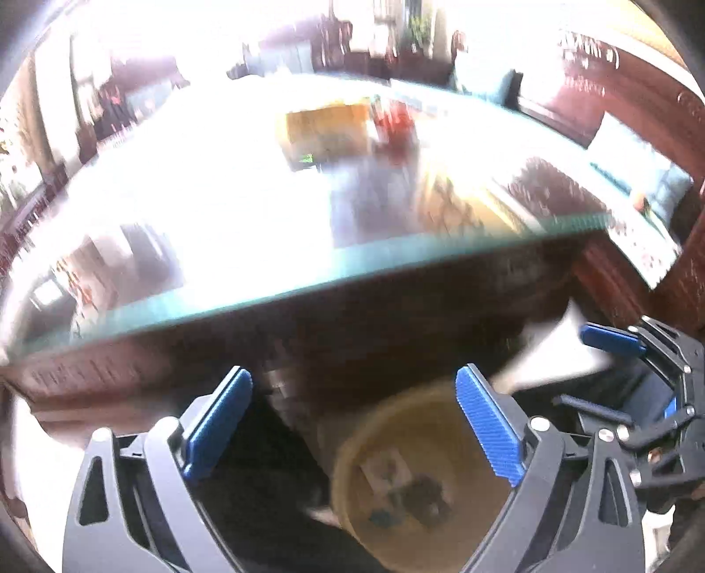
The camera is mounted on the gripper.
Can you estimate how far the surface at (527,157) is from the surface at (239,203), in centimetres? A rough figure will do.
around 40 centimetres
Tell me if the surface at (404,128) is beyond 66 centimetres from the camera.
no
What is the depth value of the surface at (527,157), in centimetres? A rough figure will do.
around 31 centimetres
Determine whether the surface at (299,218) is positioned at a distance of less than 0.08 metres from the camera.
no
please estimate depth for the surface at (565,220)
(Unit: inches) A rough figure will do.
around 8 inches
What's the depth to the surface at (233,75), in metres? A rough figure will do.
around 1.18 metres
